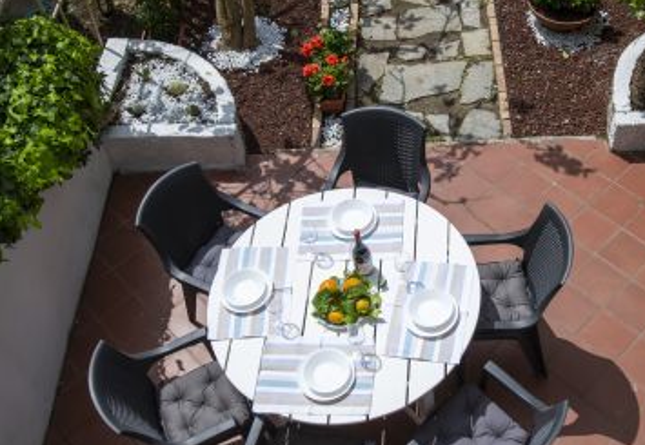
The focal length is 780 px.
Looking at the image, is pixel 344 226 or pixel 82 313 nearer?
pixel 344 226

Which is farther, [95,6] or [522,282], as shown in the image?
[95,6]

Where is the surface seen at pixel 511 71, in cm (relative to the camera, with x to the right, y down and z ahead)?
(172, -137, 690)

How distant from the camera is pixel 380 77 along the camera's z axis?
716cm

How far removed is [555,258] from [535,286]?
310 millimetres

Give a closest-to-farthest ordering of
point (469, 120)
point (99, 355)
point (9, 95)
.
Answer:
point (99, 355) < point (9, 95) < point (469, 120)

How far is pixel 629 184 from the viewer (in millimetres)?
6036

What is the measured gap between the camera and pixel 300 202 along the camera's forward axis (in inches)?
203

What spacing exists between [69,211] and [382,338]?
2.84m

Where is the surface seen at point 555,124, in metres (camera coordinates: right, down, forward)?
(1.99, -0.84, 6.49)

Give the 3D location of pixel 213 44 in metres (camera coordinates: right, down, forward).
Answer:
(-1.03, -1.70, 7.48)

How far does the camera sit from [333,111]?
6.86m

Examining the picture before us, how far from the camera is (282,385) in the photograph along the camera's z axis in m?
4.37

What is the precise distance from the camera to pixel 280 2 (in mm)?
7800

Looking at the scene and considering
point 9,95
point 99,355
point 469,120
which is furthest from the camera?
point 469,120

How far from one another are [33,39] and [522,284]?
12.2 feet

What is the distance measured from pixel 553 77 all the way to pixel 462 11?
127cm

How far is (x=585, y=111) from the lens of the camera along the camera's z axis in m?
6.49

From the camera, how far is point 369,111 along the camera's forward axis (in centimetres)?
545

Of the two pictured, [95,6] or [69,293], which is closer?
[69,293]

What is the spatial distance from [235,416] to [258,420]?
20 centimetres

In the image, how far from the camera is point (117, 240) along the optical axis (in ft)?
21.1

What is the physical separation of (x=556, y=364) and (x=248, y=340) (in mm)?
2165
